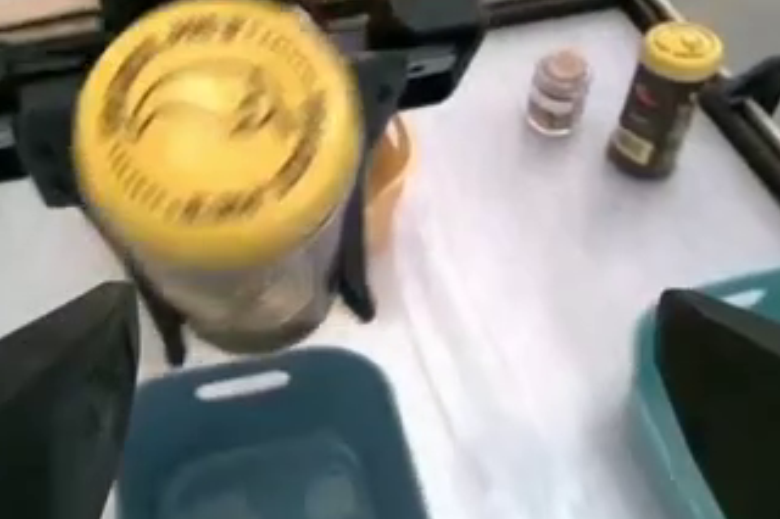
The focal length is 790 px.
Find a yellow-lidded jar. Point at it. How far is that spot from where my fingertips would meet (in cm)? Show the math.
Where the fingertips would meet: pixel (409, 316), depth ≈ 10.9 cm
Yellow-lidded jar: pixel (218, 113), depth ≈ 13.8 cm
Ahead = object depth - fingertip depth = 13.8 - 10.9 = 2.9 cm
Right of the fingertips ≈ -3.0 cm
Down from the fingertips ≈ -3.0 cm
Straight-line distance = sqrt(ahead^2 + right^2 + down^2) = sqrt(2.9^2 + (-3.0)^2 + (-3.0)^2) = 5.1 cm
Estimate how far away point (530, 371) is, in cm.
47.7
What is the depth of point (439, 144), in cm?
60.5
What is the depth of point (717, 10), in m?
2.06
